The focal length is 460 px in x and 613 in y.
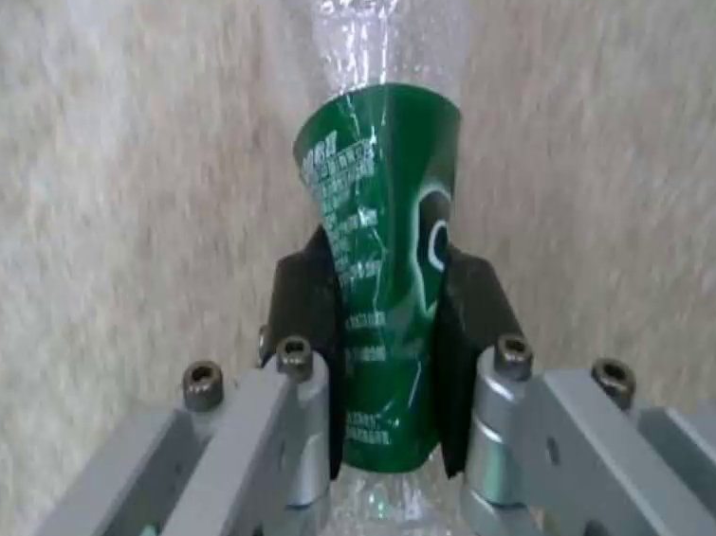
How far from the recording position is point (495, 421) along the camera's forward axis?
0.299 feet

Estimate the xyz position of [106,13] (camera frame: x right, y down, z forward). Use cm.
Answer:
(-10.9, -8.3, 19.2)

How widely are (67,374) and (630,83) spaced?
23.8cm

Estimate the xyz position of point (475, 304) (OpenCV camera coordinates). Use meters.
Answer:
(0.026, 0.006, 0.105)

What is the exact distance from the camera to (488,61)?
0.183 meters

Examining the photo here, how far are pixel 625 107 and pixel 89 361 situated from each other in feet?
0.731

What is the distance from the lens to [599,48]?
181 millimetres

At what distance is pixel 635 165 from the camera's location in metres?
0.177

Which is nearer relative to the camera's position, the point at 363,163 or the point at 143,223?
the point at 363,163

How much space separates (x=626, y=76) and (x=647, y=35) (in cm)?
1.5

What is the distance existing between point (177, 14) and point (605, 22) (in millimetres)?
173

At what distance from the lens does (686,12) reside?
180 millimetres

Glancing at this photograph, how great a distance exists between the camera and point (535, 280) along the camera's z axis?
0.175 meters

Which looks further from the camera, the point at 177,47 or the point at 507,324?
the point at 177,47

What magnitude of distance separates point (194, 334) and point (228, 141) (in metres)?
0.060

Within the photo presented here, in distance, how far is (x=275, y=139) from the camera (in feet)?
0.602

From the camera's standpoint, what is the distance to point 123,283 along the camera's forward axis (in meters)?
0.183

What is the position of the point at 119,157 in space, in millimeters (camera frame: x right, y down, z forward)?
(-100, -35, 187)

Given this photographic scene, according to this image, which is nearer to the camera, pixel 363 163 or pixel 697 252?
pixel 363 163

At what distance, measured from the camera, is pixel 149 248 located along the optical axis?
18.3 centimetres

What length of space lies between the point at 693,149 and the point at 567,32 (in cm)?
5.6
